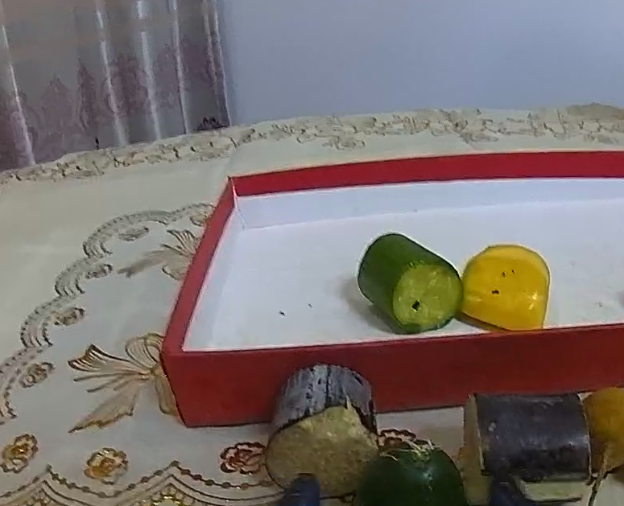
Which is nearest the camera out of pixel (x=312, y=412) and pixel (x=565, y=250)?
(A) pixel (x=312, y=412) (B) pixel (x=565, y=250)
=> A
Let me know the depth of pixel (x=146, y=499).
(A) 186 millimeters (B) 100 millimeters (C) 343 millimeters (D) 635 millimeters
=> A
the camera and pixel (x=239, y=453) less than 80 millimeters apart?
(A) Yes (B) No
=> B
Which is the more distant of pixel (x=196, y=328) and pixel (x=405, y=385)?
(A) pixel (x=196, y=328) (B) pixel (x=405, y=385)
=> A
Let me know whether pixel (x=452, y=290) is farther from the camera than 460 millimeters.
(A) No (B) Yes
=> A
